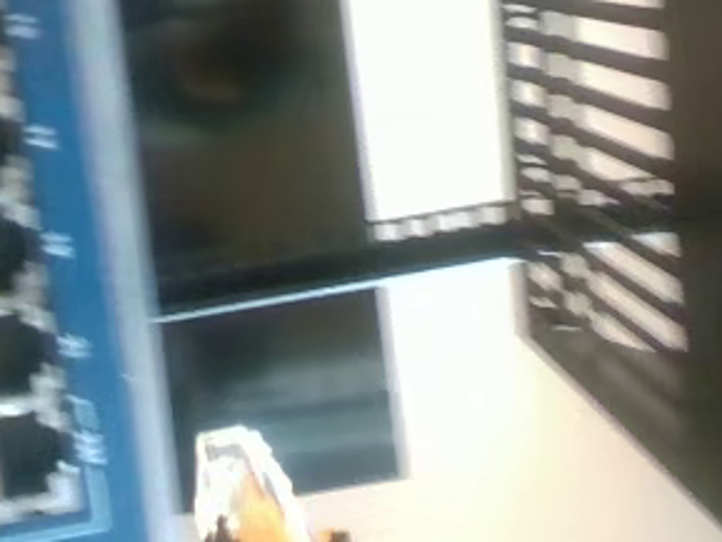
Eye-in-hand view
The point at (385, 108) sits 1.90 meters from the camera.
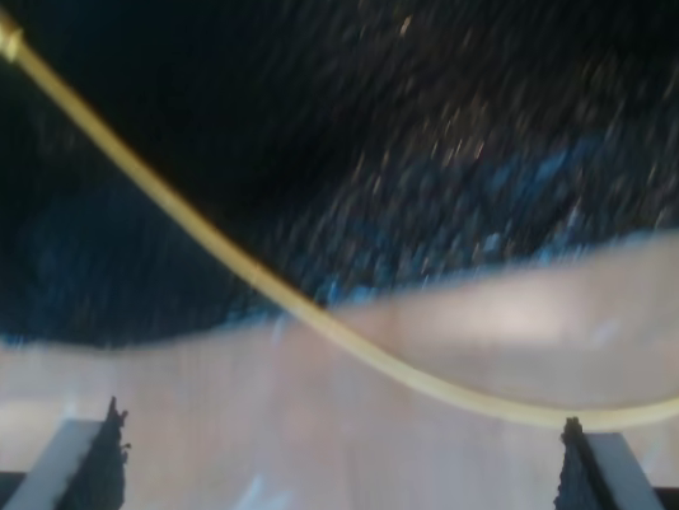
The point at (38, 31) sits 0.38 meters from the camera.
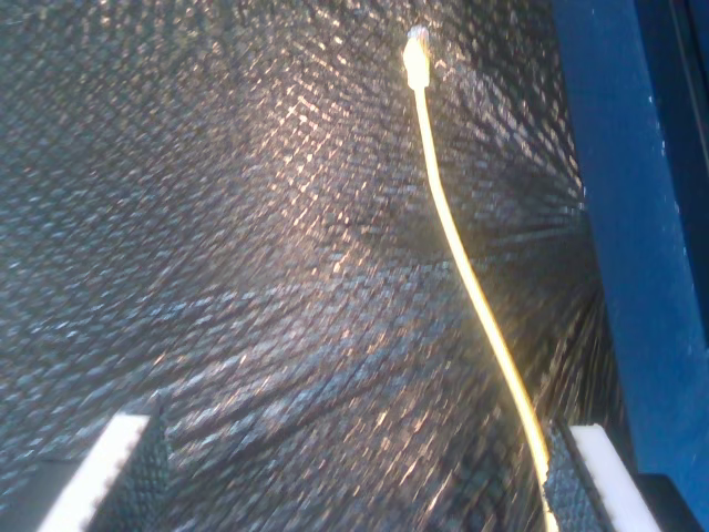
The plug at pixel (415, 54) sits 0.41 meters from the camera.
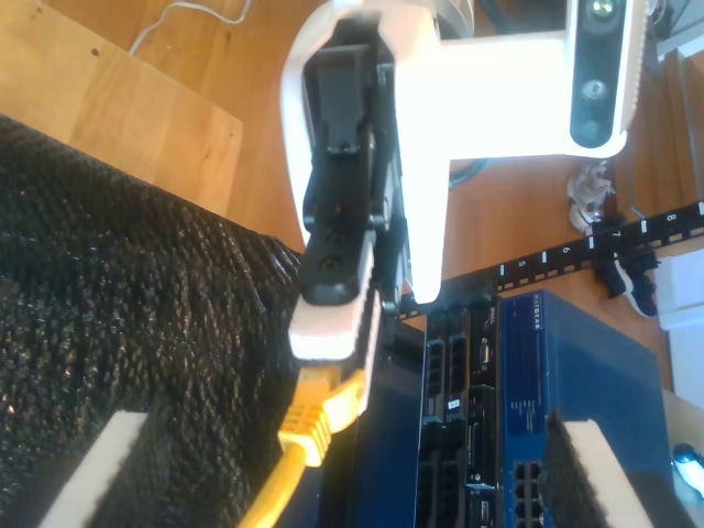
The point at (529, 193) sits 2.81 meters from the camera.
